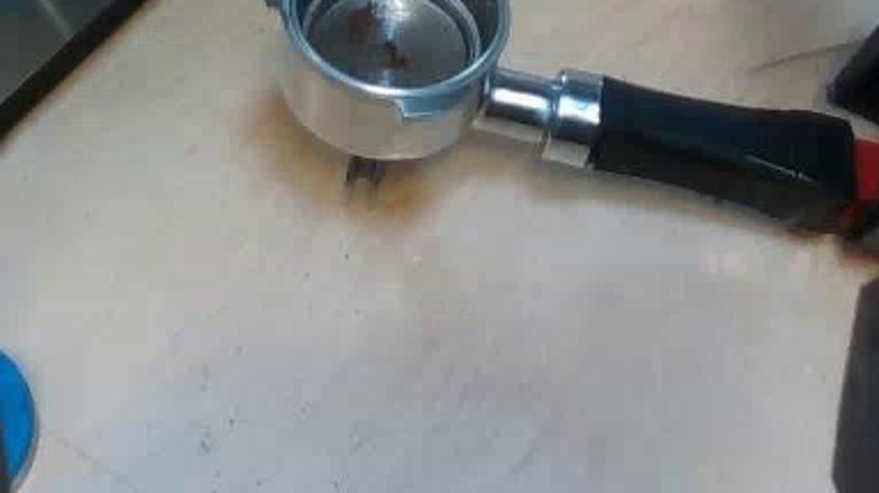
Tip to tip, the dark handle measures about 6.9 cm.
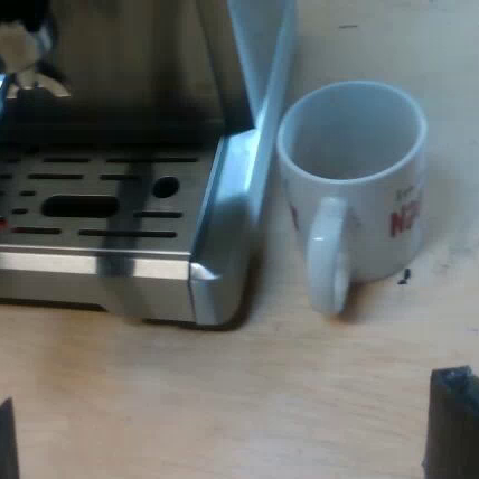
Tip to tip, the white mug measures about 12.1 cm.
